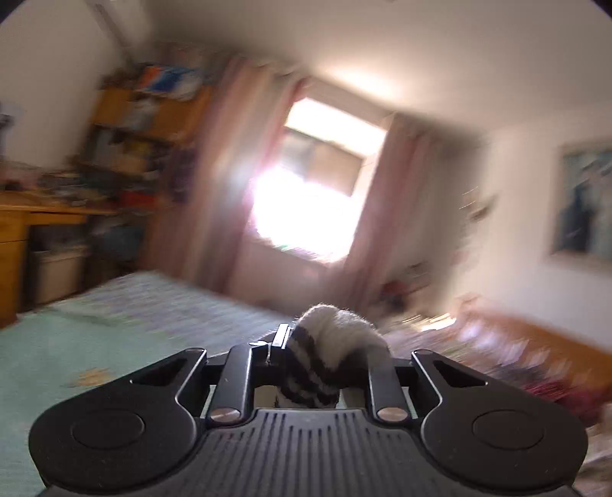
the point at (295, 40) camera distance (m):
1.81
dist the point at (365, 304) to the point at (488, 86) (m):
2.14
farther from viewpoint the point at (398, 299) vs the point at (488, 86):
point at (398, 299)
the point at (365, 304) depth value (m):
2.55
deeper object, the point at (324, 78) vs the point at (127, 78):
point at (324, 78)
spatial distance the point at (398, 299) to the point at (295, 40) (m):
2.41
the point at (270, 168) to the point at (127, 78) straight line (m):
1.60
